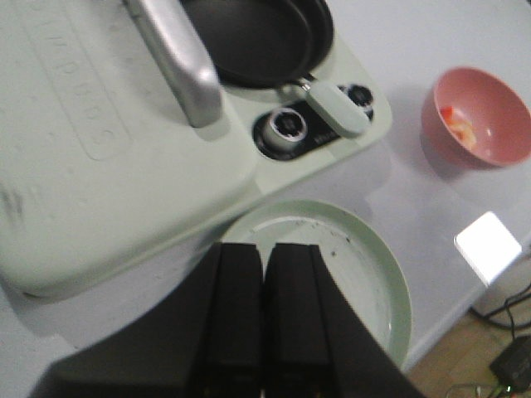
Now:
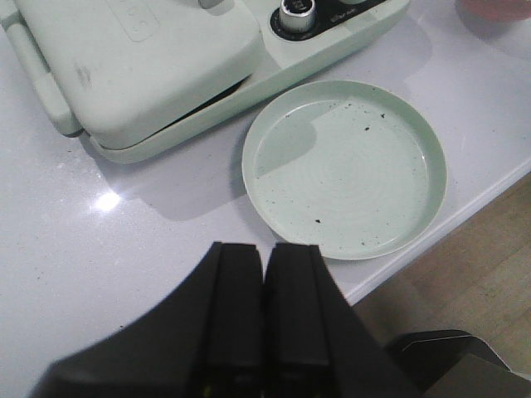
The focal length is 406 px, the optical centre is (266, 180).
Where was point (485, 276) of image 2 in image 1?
hidden
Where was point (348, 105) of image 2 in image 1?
[316, 225]
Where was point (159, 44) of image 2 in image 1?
[129, 168]
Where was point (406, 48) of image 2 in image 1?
[369, 162]
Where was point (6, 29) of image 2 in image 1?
out of view
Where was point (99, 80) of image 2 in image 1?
[36, 212]
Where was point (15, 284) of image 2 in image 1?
out of view
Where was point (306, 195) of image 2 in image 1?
hidden
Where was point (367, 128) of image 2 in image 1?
[333, 253]
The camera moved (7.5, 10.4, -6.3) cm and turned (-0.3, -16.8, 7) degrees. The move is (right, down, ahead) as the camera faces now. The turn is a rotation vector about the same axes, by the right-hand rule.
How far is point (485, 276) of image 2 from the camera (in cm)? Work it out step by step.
Match in image 1: hidden, so can't triangulate
Depth ≈ 108.5 cm
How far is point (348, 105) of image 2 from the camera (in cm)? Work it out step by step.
Match in image 1: (316, 225)
Lens distortion: small
Corrected for the turn = (316, 225) rotated by (0.3, 16.8, -7) degrees = (451, 212)
Parallax in y = 212 - 105 = 107 px
Pixels from centre = 212 - 180 = 32 px
Depth = (focal length * move down - pixels from centre * move ahead) / parallax = (406 * 10.4 - 32 * (-6.3)) / 107 = (4222.4 - (-201.6)) / 107 = 4424 / 107 = 41.3 cm
